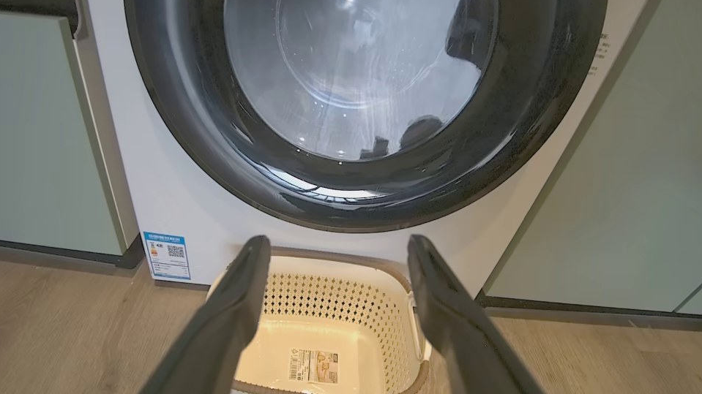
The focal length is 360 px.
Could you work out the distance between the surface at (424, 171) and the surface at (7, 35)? 52.8 centimeters
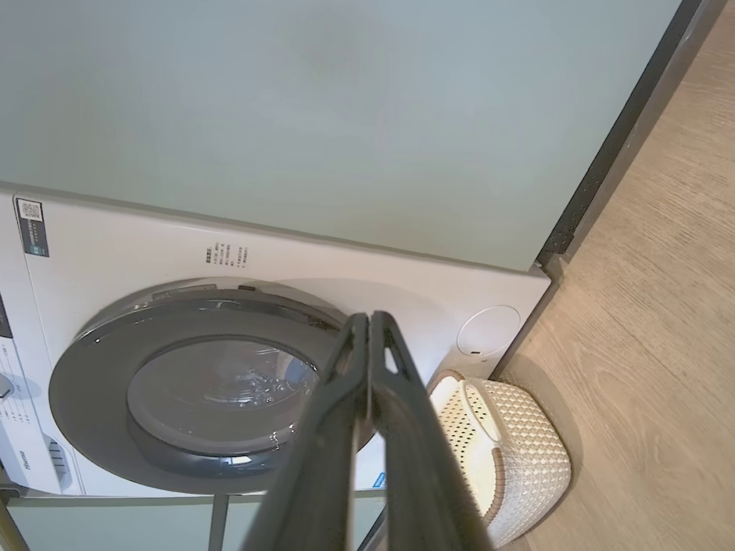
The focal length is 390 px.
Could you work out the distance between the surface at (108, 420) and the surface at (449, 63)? 65.4 centimeters
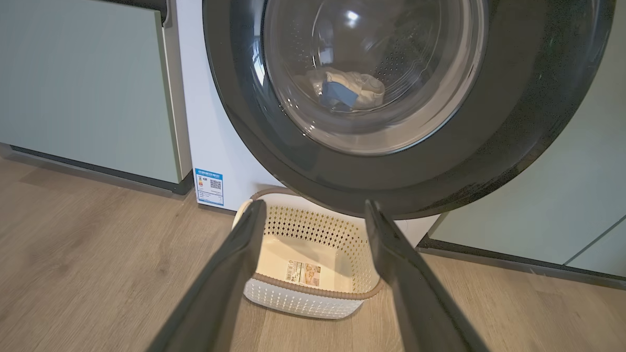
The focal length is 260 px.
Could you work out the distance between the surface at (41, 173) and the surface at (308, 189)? 82.5 centimeters
